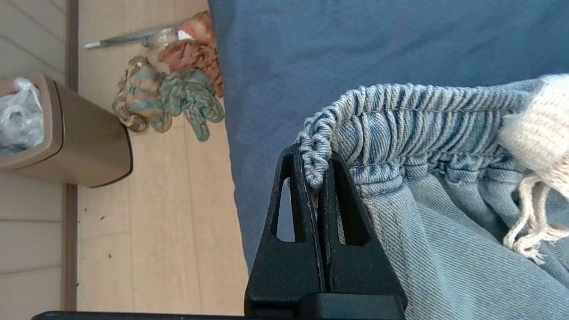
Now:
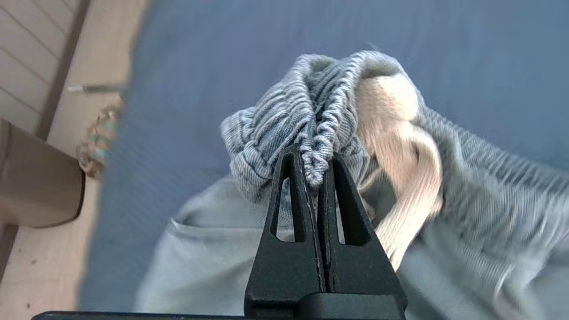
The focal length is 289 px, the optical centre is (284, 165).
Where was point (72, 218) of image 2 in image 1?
[127, 173]
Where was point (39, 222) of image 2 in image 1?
[99, 179]
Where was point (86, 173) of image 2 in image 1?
[128, 128]
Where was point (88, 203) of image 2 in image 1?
[138, 157]
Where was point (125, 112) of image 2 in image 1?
[231, 14]
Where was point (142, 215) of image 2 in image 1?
[290, 108]
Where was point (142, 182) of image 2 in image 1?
[279, 77]
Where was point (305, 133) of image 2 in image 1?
moved
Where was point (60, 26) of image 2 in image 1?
out of view
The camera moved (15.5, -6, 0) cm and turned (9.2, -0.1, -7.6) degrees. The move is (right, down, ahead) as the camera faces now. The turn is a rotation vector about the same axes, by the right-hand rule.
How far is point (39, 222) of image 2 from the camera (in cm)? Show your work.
In image 1: (99, 179)
Lens distortion: small
Without the rotation = (99, 179) rotated by (-9.2, 0.1, 7.6) degrees = (94, 201)
Shift in x = 94 - 39 = 55 px
Pixels from centre = 94 - 284 = -190 px
Depth = (focal length · move right - pixels from centre · move ahead) / shift = (289 · 15.5 - (-190) · 0) / 55 = (4479.5 - 0) / 55 = 4479.5 / 55 = 81.4 cm
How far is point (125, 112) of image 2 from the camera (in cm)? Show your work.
In image 1: (231, 14)
Lens distortion: small
Without the rotation = (231, 14) rotated by (-9.2, 0.1, 7.6) degrees = (251, 64)
Shift in x = 251 - 125 = 126 px
Pixels from centre = 251 - 284 = -33 px
Depth = (focal length · move right - pixels from centre · move ahead) / shift = (289 · 15.5 - (-33) · 0) / 126 = (4479.5 - 0) / 126 = 4479.5 / 126 = 35.6 cm
